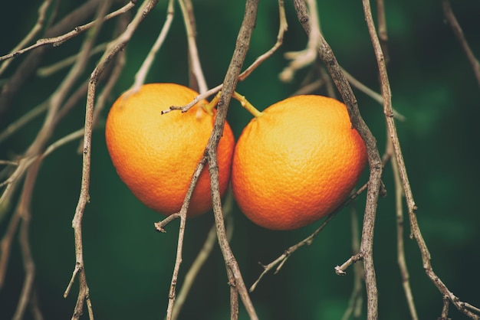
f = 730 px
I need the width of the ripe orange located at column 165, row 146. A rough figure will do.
8 cm

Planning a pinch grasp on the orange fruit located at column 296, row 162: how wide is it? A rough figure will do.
8 cm

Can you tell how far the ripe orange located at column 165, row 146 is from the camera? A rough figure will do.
40 cm

